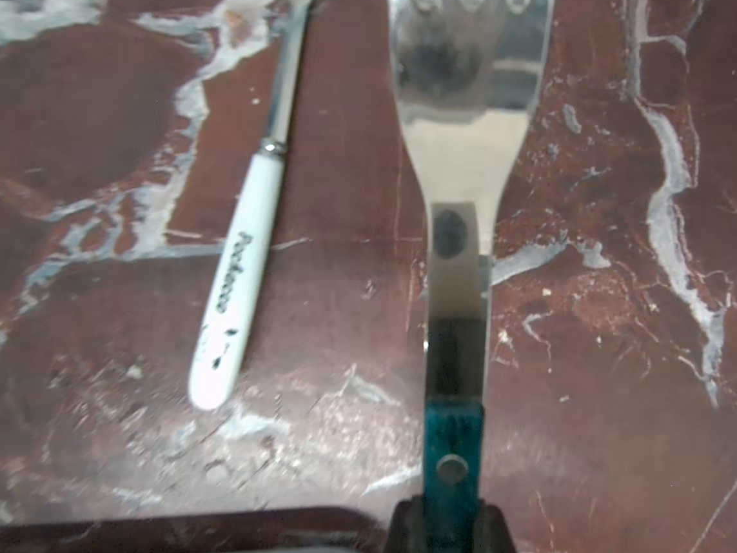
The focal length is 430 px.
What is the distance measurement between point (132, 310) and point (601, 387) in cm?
17.1

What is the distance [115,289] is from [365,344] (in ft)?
0.274

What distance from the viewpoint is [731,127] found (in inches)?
5.30

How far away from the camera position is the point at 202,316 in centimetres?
16.3

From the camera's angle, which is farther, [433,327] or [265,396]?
[265,396]

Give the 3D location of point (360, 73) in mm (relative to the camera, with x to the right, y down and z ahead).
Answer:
(-1, -61, 144)

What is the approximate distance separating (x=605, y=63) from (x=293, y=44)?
0.338 ft

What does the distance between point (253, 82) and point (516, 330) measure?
11.8cm

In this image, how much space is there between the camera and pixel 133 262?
0.161m

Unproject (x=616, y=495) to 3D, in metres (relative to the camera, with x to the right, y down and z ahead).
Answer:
(0.104, 0.086, 0.165)

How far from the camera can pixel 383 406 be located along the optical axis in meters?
0.165

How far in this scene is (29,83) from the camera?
15.4 centimetres

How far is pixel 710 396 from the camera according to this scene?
153 mm

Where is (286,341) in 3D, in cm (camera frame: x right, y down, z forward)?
(-2.7, 2.1, 16.2)

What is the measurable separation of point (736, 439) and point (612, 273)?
3.60 inches

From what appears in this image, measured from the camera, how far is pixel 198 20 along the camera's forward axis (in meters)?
0.146

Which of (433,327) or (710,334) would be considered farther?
(710,334)

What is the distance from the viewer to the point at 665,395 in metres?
0.155

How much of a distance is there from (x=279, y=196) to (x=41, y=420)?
11.1cm

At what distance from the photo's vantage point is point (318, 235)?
154mm
